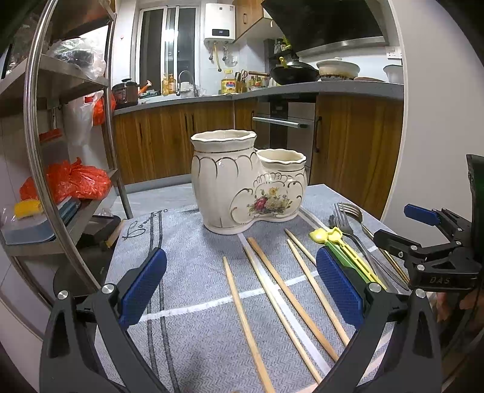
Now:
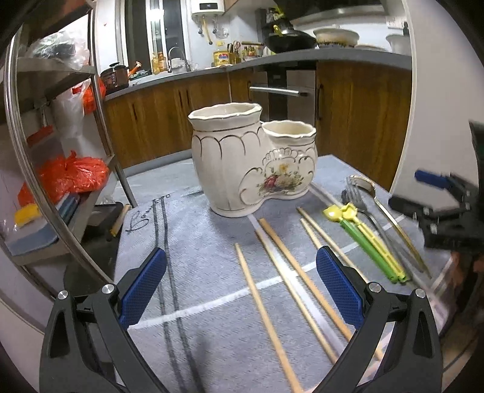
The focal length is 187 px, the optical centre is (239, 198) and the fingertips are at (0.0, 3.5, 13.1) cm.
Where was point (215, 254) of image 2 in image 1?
[203, 265]
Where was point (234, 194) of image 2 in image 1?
[226, 212]
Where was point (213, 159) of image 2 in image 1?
[209, 178]
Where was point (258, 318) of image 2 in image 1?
[238, 324]
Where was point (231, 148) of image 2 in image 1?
[225, 169]
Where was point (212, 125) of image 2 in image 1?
[211, 147]
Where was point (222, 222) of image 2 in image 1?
[213, 238]
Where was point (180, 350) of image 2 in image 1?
[160, 347]
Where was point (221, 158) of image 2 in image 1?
[216, 178]
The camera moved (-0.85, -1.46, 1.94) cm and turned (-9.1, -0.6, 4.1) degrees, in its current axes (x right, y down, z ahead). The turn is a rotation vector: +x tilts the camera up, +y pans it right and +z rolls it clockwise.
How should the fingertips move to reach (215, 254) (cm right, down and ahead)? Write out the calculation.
In image 1: (203, 265)
Lens distortion: too large to triangulate
Estimated depth ≈ 19.9 cm
Right of the camera ≈ -2.7 cm
Down from the camera ≈ 6.3 cm
Offset = (right, down, depth) − fingertips = (-2.7, 6.3, 19.9) − (0.0, 3.5, 13.1) = (-2.7, 2.8, 6.8) cm
Would the fingertips close on that exact spot? no
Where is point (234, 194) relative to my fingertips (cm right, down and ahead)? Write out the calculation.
In image 1: (226, 212)
Lens distortion: small
Corrected for the turn = (226, 212) rotated by (9.1, 0.6, -4.1) degrees = (228, 183)
Disparity in y = 183 − 194 = -11 px
Pixels from centre = 183 − 198 = -15 px
Depth = (focal length × move down − pixels from centre × move ahead) / disparity = (187 × (-1.46) − (-15) × 1.94) / (-11) = (-273.02 − (-29.1)) / (-11) = -243.92 / (-11) = 22.2 cm
Right of the camera = (x − centre x) × depth / focal length = (234 − 239) × 22.2 / 187 = -0.6 cm
Down from the camera = (y − centre y) × depth / focal length = (194 − 198) × 22.2 / 187 = -0.5 cm
Offset = (right, down, depth) − fingertips = (-0.6, -0.5, 22.2) − (0.0, 3.5, 13.1) = (-0.6, -4.0, 9.1) cm
Would the fingertips close on that exact spot? no
